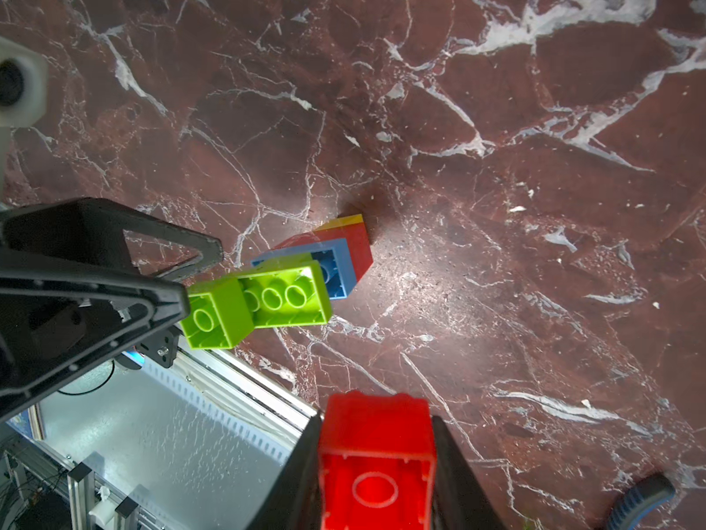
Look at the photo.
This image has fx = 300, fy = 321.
| depth of the spot at pixel (100, 211) | 18.6 cm. |
| depth of the spot at pixel (605, 293) | 22.1 cm. |
| depth of the spot at pixel (185, 383) | 45.9 cm. |
| depth of the spot at pixel (163, 160) | 33.4 cm. |
| depth of the spot at pixel (412, 338) | 29.8 cm. |
| depth of the spot at pixel (548, 355) | 25.4 cm. |
| camera-to-spot at pixel (130, 129) distance | 33.5 cm. |
